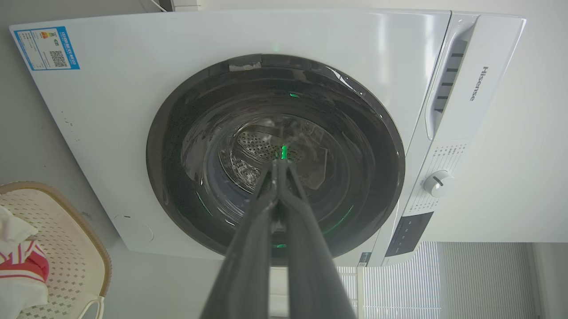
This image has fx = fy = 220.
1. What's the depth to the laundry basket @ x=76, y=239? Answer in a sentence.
The depth is 15.8 inches.
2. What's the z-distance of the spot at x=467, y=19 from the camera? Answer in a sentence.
That's 12.3 inches.
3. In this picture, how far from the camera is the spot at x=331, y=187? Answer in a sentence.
It's about 19.4 inches away.
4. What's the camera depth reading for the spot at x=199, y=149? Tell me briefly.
17.2 inches.
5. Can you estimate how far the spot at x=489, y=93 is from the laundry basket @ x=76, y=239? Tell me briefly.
Roughly 32.1 inches.
